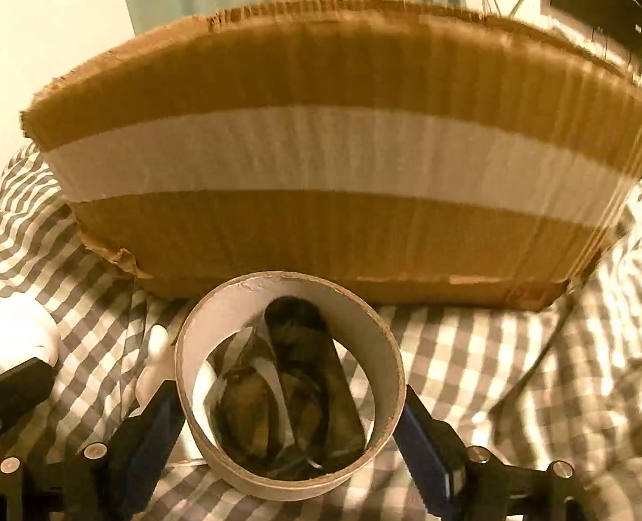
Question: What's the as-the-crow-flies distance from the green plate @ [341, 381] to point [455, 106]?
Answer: I don't see a green plate.

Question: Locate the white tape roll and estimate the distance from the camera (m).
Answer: [288, 385], 0.112 m

